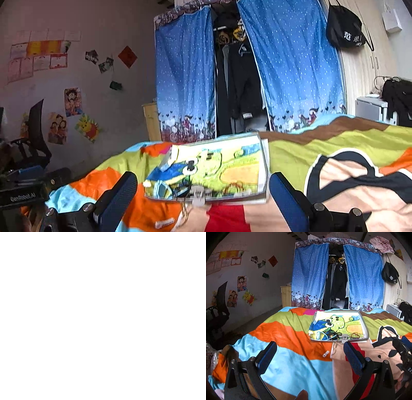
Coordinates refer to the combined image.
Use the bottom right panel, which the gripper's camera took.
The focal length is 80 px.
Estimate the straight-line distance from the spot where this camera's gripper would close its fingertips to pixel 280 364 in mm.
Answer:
236

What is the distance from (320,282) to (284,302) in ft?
3.227

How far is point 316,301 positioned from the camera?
1279 mm

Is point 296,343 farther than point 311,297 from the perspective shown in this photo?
No

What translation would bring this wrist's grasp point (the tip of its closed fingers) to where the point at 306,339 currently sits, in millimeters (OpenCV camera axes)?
(-18, 83, 309)

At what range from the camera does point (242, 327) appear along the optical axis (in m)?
1.344

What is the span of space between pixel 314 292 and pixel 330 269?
467mm

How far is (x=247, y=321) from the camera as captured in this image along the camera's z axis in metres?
1.559

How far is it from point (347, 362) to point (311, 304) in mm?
1153

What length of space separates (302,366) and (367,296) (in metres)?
1.271

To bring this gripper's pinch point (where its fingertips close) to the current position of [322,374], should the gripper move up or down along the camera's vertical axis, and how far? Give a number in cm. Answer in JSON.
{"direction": "down", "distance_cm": 17.7}

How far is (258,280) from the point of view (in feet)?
5.155

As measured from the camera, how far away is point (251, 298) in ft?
5.036

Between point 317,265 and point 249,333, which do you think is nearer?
point 249,333

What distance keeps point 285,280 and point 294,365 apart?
2.876m

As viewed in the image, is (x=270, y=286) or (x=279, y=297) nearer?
(x=270, y=286)

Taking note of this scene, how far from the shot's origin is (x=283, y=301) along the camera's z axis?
5.721 feet

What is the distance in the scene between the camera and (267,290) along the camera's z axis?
6.497ft

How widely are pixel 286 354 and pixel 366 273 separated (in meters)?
1.403

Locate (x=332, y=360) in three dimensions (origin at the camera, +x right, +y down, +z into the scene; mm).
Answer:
(102, 182, 306)

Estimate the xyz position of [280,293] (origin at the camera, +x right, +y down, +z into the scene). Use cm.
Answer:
(-98.4, -88.7, 250.2)

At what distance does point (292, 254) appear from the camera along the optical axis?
2388 millimetres

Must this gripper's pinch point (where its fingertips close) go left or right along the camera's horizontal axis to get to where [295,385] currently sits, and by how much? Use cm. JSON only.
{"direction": "left", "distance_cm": 4.8}

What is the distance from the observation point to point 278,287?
2.328m

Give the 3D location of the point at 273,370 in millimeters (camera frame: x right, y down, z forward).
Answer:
(-139, 202, 238)

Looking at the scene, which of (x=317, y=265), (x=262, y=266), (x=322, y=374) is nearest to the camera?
(x=322, y=374)

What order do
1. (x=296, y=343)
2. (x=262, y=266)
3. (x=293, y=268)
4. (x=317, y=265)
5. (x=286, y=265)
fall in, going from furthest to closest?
(x=286, y=265) > (x=262, y=266) > (x=293, y=268) > (x=317, y=265) > (x=296, y=343)
